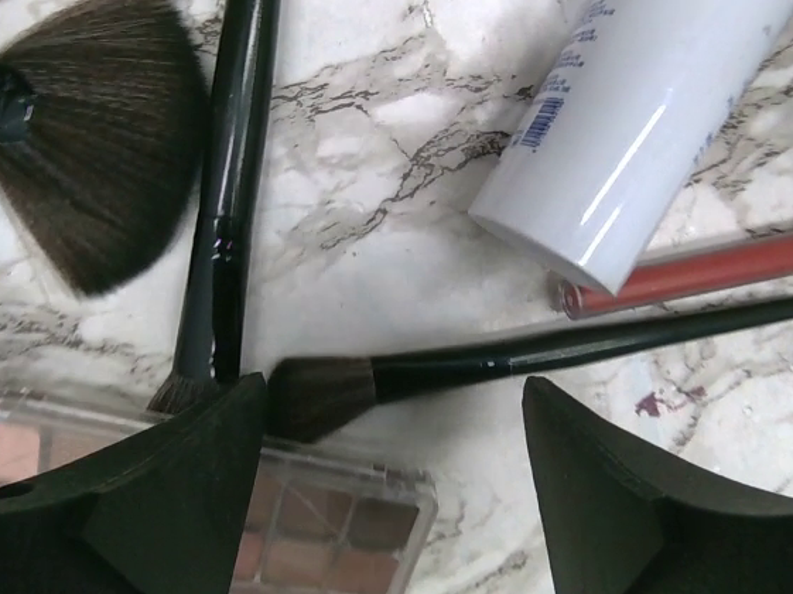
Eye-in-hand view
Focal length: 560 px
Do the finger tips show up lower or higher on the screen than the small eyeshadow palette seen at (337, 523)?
The finger tips are higher in the frame.
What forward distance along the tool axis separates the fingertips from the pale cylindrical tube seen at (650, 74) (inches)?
I'd say 1.4 in.
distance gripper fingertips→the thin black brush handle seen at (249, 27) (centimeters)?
It's 9.7 cm.
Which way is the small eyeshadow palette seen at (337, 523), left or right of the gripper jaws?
Left.
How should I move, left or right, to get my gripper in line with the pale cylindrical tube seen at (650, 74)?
That's right.
